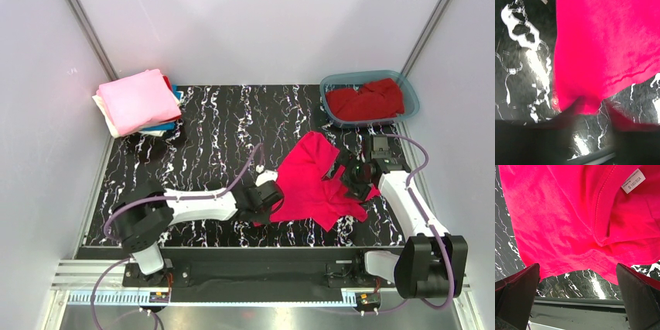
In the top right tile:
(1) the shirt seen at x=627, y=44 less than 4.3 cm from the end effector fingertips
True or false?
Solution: false
